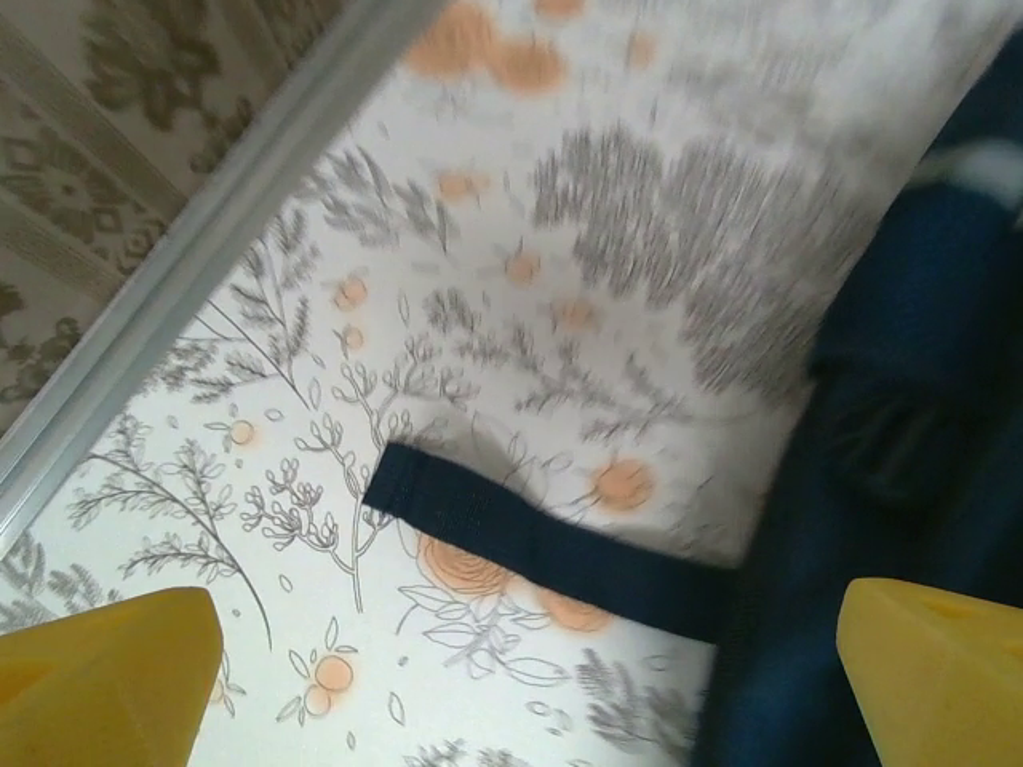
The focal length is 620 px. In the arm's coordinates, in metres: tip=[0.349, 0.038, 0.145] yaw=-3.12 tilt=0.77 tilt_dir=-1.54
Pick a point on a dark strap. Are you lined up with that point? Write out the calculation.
Dark strap: at (545, 553)
Spot straight below the gripper: (529, 598)
Gap right in the picture ~ 0.006 m
Gap up in the picture ~ 0.015 m
Picture right, in the arm's axes = (cos(yaw), sin(yaw)) = (cos(-3.12), sin(-3.12)) = (-1.000, -0.022)
Picture up, in the arm's axes = (-sin(yaw), cos(yaw)) = (0.022, -1.000)
Move = gap right * picture right + gap up * picture up = 0.006 * (-1.000, -0.022) + 0.015 * (0.022, -1.000) = (-0.006, -0.015) m
Goal = tip + move = (0.349, 0.038) + (-0.006, -0.015) = (0.343, 0.023) m
Distance to move = sqrt((-0.006)**2 + (-0.015)**2) = 0.016 m
Lined up (within 0.02 m)? 0.016 < 0.02, so yes
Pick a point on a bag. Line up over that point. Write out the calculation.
Bag: at (911, 368)
Spot straight below the gripper: (529, 598)
Gap right in the picture ~ 0.114 m
Gap up in the picture ~ 0.064 m
Picture right, in the arm's axes = (cos(yaw), sin(yaw)) = (cos(-3.12), sin(-3.12)) = (-1.000, -0.022)
Picture up, in the arm's axes = (-sin(yaw), cos(yaw)) = (0.022, -1.000)
Move = gap right * picture right + gap up * picture up = 0.114 * (-1.000, -0.022) + 0.064 * (0.022, -1.000) = (-0.113, -0.067) m
Goal = tip + move = (0.349, 0.038) + (-0.113, -0.067) = (0.236, -0.029) m
Distance to move = sqrt((-0.113)**2 + (-0.067)**2) = 0.131 m
Lined up already (within 0.02 m)? 0.131 >= 0.02, so no
